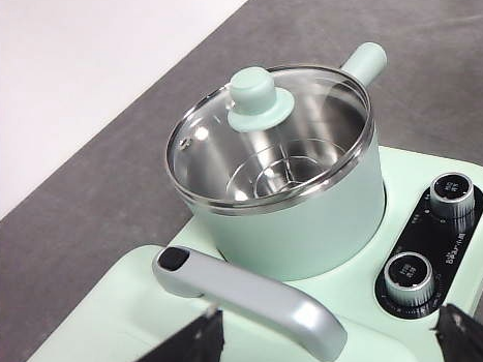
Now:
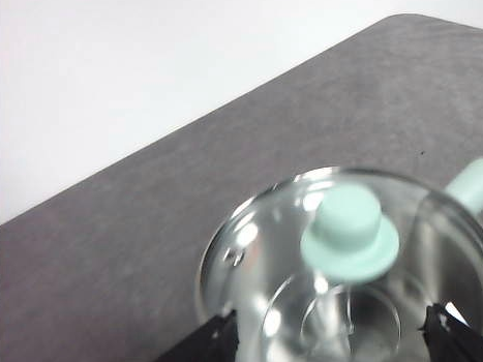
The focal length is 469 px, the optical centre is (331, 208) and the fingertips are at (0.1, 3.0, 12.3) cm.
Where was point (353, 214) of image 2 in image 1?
[253, 85]
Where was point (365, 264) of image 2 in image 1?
[272, 117]
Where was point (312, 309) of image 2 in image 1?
[261, 177]
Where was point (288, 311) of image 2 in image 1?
[249, 190]
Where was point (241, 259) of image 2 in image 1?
[192, 141]
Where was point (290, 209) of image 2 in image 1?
[225, 113]
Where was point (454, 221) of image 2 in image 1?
[338, 85]
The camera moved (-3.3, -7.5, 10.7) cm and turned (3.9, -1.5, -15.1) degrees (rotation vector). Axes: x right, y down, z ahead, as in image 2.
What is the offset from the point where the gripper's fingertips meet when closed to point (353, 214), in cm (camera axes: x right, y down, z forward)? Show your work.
Match in image 1: (253, 85)
Lens distortion: small
With the camera's turn undone = (253, 85) rotated by (-3.9, 1.5, 15.1) degrees = (296, 104)
Disparity in y = 104 - 214 = -110 px
Pixels from centre = 104 - 208 = -104 px
Depth = (focal length · move down - pixels from centre · move ahead) / disparity = (469 · (-7.5) - (-104) · 10.7) / (-110) = (-3517.5 - (-1112.8)) / (-110) = -2404.7 / (-110) = 21.9 cm
Right of the camera = (x - centre x) · depth / focal length = (353 - 331) · 21.9 / 469 = 1.0 cm
Down from the camera = (y - centre y) · depth / focal length = (214 - 208) · 21.9 / 469 = 0.3 cm
Offset = (right, down, depth) - fingertips = (1.0, 0.3, 21.9) - (0.1, 3.0, 12.3) = (0.9, -2.7, 9.6) cm
If I closed now, would that point be between the fingertips? no
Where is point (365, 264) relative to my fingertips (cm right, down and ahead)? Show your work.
Match in image 1: (272, 117)
Lens distortion: small
With the camera's turn undone = (272, 117) rotated by (-3.9, 1.5, 15.1) degrees = (306, 139)
Disparity in y = 139 - 264 = -125 px
Pixels from centre = 139 - 208 = -69 px
Depth = (focal length · move down - pixels from centre · move ahead) / disparity = (469 · (-7.5) - (-69) · 10.7) / (-125) = (-3517.5 - (-738.3)) / (-125) = -2779.2 / (-125) = 22.2 cm
Right of the camera = (x - centre x) · depth / focal length = (365 - 331) · 22.2 / 469 = 1.6 cm
Down from the camera = (y - centre y) · depth / focal length = (264 - 208) · 22.2 / 469 = 2.7 cm
Offset = (right, down, depth) - fingertips = (1.6, 2.7, 22.2) - (0.1, 3.0, 12.3) = (1.5, -0.3, 9.9) cm
If I closed now, would that point be between the fingertips? no
